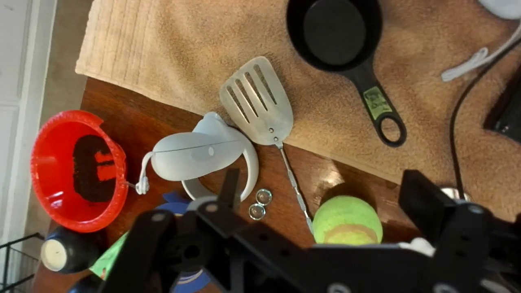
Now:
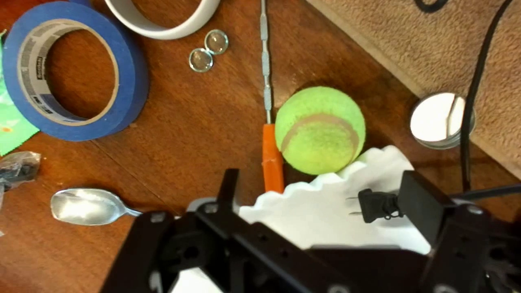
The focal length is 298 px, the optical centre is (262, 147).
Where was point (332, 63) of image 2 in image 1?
[348, 187]
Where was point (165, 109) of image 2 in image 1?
hidden
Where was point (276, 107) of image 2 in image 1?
hidden
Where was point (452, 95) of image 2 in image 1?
[449, 189]
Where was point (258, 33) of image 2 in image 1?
[289, 182]
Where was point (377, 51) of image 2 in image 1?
[377, 171]
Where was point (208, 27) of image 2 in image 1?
[256, 188]
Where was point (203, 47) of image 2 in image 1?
[256, 202]
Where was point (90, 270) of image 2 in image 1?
out of view
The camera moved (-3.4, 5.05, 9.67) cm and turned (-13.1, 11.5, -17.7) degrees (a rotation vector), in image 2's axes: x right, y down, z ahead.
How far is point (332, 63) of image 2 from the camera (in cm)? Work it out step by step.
Same point in image 1: (348, 187)
Lens distortion: small
Corrected for the turn = (348, 187) rotated by (13.1, -11.5, 17.7) degrees = (281, 133)
Disparity in y = 133 - 63 = 70 px
Pixels from centre = 133 - 147 = -14 px
Depth = (focal length × move down - pixels from centre × move ahead) / disparity = (298 × 5.05 - (-14) × 9.67) / 70 = (1504.9 - (-135.38)) / 70 = 1640.28 / 70 = 23.4 cm
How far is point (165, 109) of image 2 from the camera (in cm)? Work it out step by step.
Same point in image 1: hidden, so can't triangulate
Estimated depth ≈ 26.3 cm
